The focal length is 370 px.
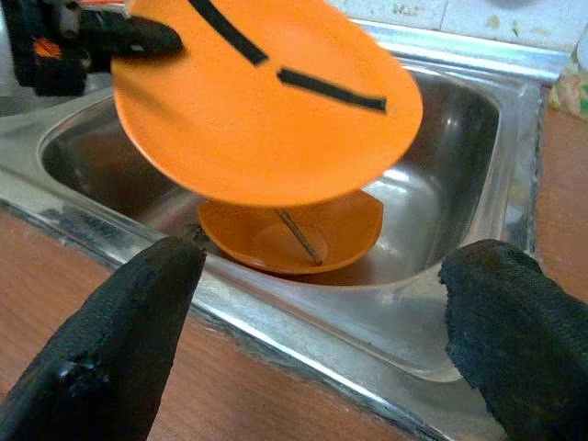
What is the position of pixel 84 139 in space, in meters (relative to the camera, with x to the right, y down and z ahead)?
(-0.193, -0.070, 0.337)

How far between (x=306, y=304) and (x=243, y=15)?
0.816ft

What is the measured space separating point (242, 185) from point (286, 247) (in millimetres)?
213

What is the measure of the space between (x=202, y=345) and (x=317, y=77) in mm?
226

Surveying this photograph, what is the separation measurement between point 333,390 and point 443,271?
6.7 cm

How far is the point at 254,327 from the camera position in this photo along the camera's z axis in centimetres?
15.3

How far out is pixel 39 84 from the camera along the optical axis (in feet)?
0.686

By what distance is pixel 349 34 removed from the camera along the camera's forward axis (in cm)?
31.4

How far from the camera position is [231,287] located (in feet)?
0.557

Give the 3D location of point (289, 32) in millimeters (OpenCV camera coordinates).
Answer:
(-4, -152, 306)

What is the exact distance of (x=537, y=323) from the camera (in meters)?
0.066

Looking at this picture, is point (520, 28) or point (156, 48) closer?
point (156, 48)

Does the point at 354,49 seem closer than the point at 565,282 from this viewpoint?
No

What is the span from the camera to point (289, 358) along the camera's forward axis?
0.143 meters

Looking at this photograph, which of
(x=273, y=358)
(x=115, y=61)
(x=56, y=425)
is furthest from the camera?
(x=115, y=61)

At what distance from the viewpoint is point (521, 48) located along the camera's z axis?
0.447 meters

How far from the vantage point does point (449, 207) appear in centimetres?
42.9

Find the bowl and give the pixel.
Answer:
[291,237]
